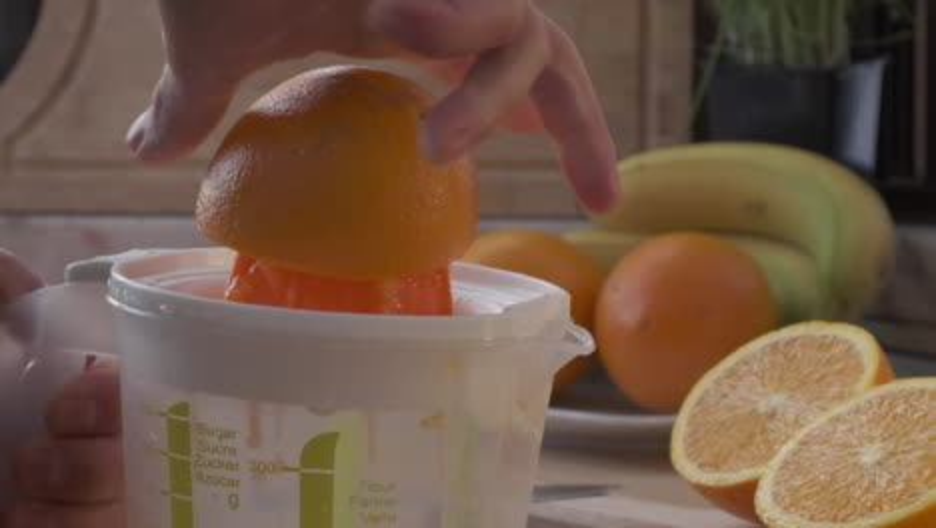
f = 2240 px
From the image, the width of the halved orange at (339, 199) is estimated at 7 cm.
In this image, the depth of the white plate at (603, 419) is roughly 94 cm.
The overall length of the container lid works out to 13 cm.
